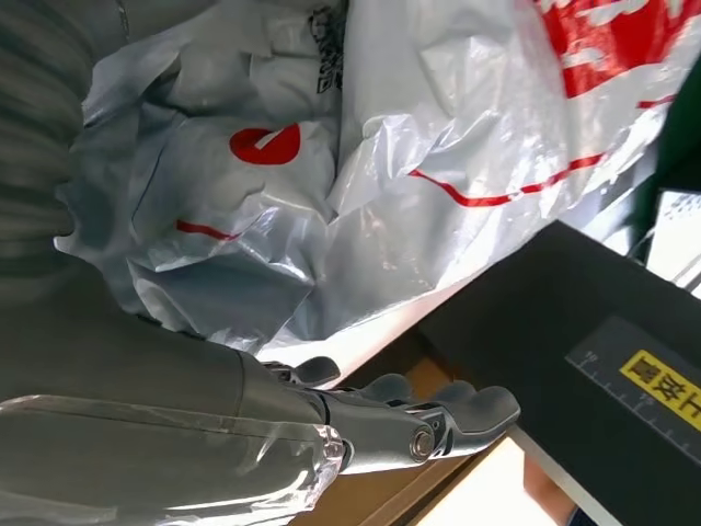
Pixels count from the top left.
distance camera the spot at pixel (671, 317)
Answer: 11 inches.
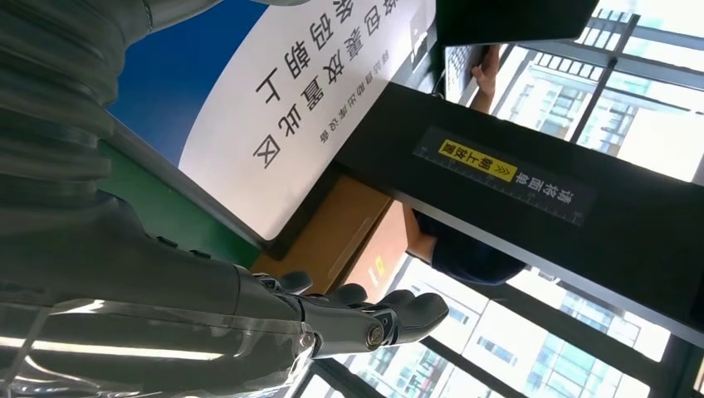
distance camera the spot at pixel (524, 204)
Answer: 16 inches.
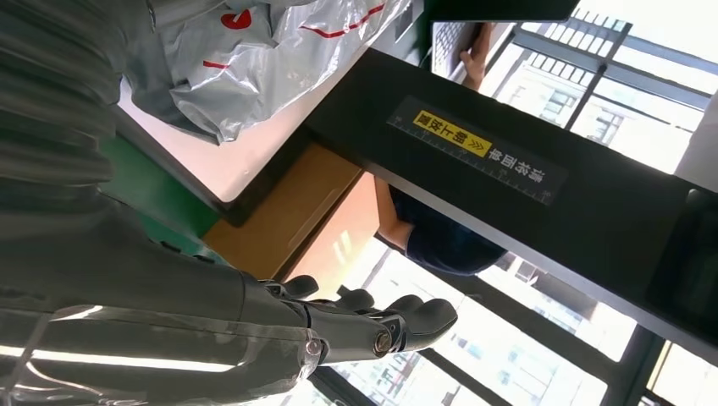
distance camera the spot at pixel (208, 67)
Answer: 10 inches.
